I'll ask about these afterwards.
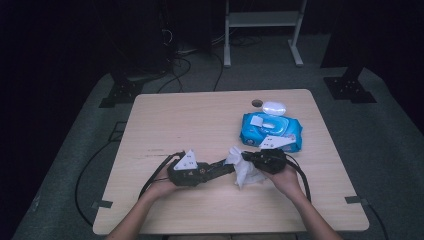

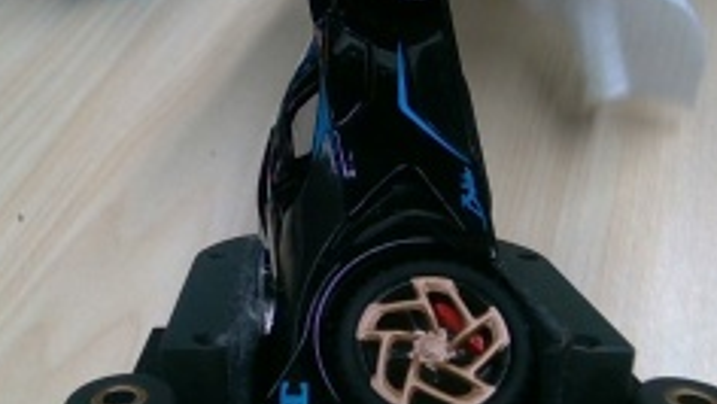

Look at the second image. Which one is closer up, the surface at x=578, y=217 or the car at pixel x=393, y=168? The car at pixel x=393, y=168
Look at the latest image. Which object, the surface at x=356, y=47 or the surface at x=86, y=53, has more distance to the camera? The surface at x=86, y=53
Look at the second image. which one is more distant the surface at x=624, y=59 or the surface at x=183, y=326 The surface at x=624, y=59
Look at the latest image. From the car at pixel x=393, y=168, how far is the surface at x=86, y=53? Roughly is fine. 16 cm
